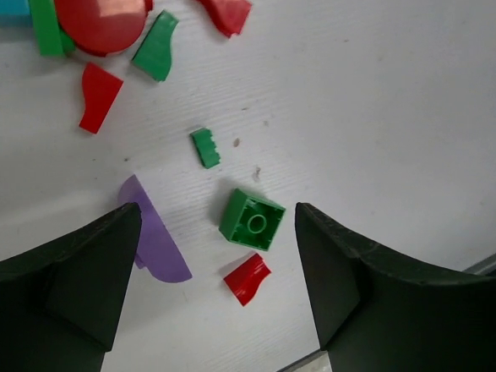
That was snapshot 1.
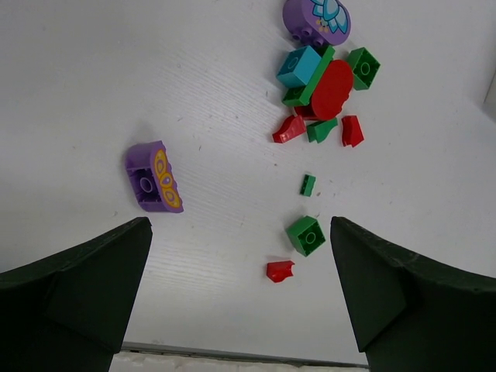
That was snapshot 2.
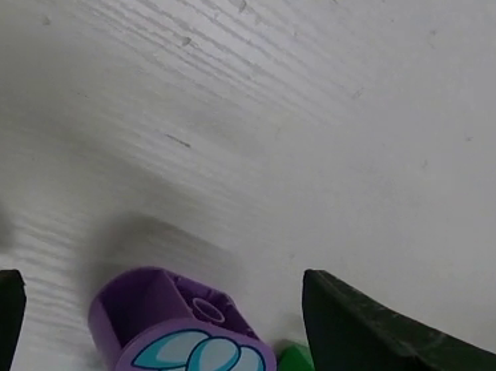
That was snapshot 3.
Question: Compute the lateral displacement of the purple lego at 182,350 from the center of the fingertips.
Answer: 7 millimeters to the right

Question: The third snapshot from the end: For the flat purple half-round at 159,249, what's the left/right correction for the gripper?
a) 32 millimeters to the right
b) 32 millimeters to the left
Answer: b

